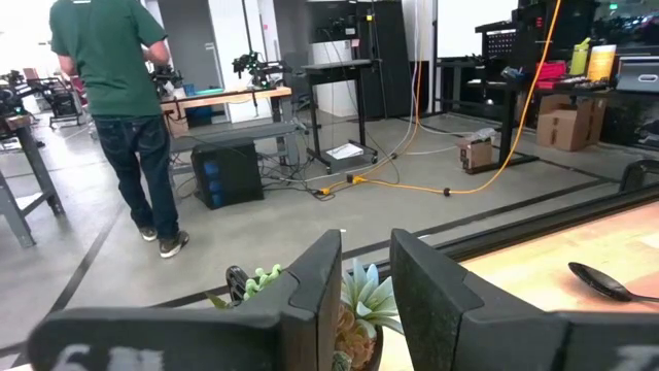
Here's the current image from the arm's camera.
### Q: in the gripper's own frame, how should the end effector translate to align with the dark spoon (centimeters)? Format: JSON Count right and down as positive.
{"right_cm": 24.9, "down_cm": 13.7}

### The dark spoon — how far ahead of the fingertips along the approach axis (centimeters)? Format: JSON
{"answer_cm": 16.2}

